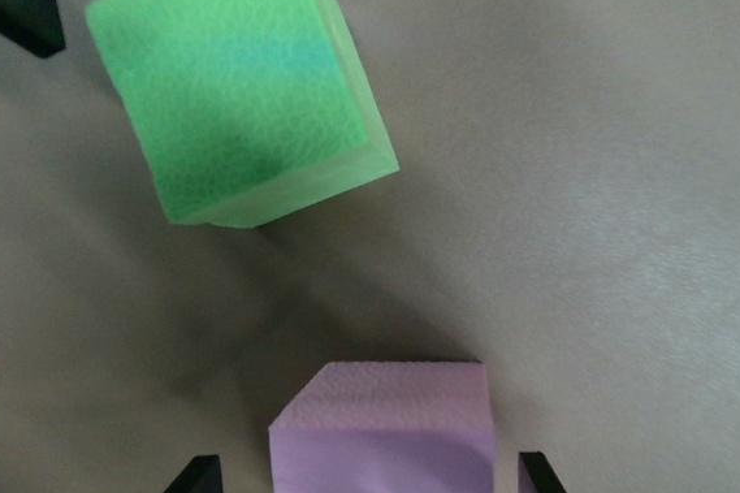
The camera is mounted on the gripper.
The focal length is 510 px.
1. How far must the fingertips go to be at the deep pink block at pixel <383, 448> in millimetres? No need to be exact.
48 mm
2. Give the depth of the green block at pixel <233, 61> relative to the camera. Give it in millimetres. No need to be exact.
116 mm
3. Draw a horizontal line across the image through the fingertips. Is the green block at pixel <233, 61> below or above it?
above
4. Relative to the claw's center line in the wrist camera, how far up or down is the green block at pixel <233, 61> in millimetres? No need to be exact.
up 115 mm
